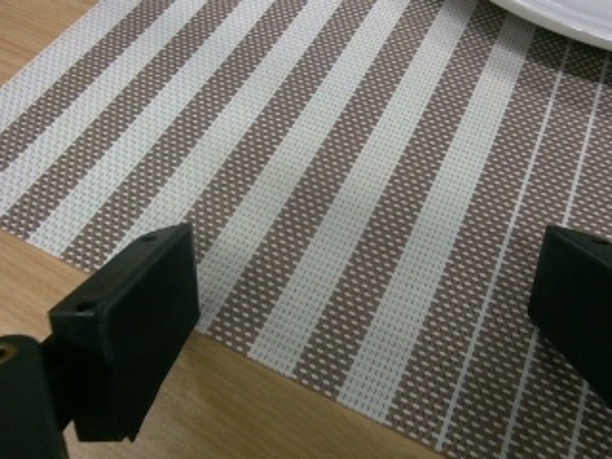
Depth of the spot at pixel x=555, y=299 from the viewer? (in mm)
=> 78
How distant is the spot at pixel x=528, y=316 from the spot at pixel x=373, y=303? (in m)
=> 0.037
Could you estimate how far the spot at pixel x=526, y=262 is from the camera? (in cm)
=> 10.3
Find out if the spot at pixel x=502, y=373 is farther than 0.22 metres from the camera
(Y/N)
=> N.
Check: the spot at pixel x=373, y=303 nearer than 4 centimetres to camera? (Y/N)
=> N.
